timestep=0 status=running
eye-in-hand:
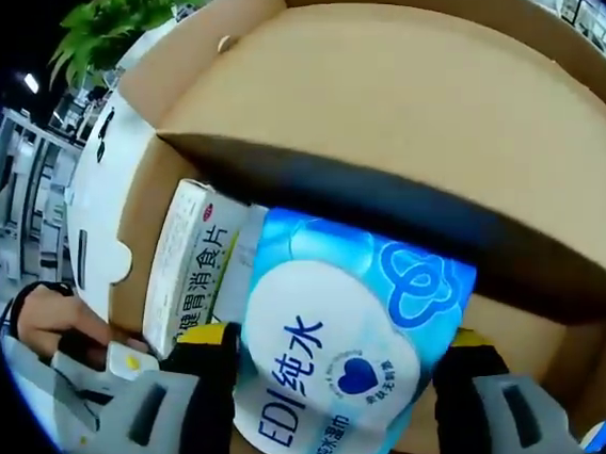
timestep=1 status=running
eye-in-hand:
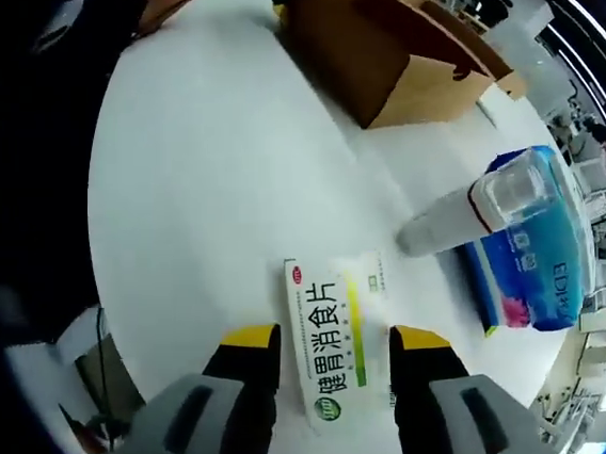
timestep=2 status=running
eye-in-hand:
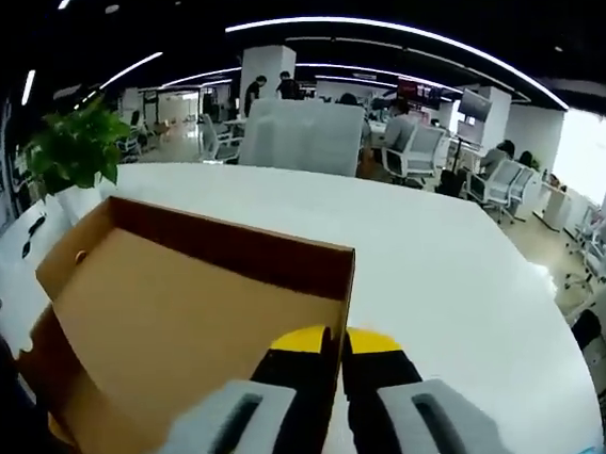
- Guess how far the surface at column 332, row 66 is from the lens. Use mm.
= 4573
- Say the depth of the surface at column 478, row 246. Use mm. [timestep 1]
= 150
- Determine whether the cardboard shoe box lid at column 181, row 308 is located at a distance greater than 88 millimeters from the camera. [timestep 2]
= Yes.
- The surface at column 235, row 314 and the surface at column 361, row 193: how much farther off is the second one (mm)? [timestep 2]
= 458
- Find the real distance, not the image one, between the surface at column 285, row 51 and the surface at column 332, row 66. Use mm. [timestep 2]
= 1322
